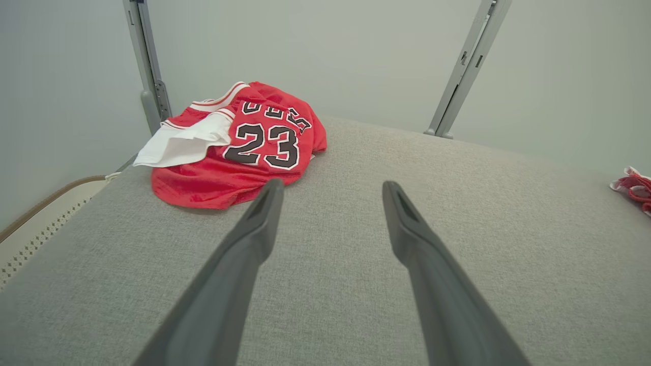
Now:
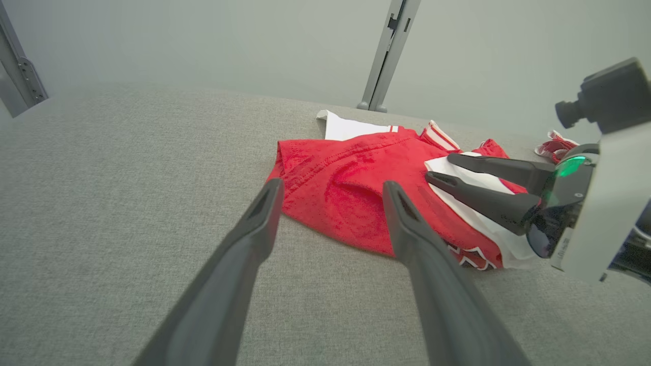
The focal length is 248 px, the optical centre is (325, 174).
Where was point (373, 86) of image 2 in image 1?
[440, 115]
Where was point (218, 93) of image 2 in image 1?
[321, 117]
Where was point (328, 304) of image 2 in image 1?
hidden
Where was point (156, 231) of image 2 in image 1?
[303, 213]
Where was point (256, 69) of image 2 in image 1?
[335, 97]
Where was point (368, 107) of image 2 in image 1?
[434, 133]
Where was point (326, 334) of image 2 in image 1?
hidden
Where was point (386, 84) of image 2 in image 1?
[454, 114]
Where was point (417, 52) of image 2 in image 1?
[487, 85]
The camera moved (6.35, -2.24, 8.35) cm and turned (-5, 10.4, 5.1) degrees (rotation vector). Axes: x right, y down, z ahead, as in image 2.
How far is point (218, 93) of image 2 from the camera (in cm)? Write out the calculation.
Same point in image 1: (321, 117)
Lens distortion: small
Without the rotation = (321, 117) rotated by (5, -10.4, -5.1) degrees = (268, 95)
Disparity in x = 268 - 218 = 50 px
Pixels from centre = 268 - 325 = -57 px
Depth = (focal length × move right - pixels from centre × move ahead) / disparity = (248 × 6.35 - (-57) × 8.35) / 50 = (1574.8 - (-475.95)) / 50 = 2050.75 / 50 = 41.0 cm
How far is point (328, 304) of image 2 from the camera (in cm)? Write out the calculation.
Same point in image 1: hidden, so can't triangulate
Estimated depth ≈ 18.6 cm
